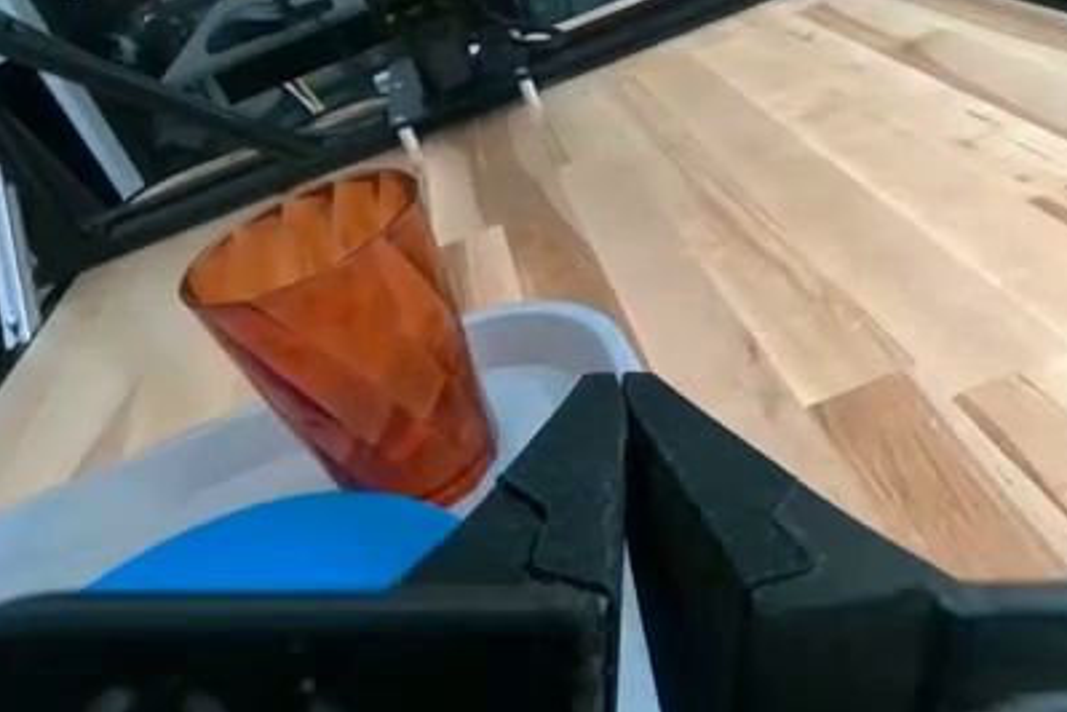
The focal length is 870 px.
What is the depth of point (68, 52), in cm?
67.6
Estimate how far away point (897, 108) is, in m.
0.48
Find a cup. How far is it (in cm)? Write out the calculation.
Position in the image: (319, 295)
Edges: (255, 387), (458, 320)
Size in the image = sqrt((458 - 255)^2 + (387 - 320)^2) = 214 px
Physical size: about 7.2 cm
Depth = focal length * physical size / size in the image = 870 * 7.2 / 214 = 29.3 cm
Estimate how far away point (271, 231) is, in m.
0.33
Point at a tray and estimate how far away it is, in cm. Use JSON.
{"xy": [44, 547], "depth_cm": 38.6}
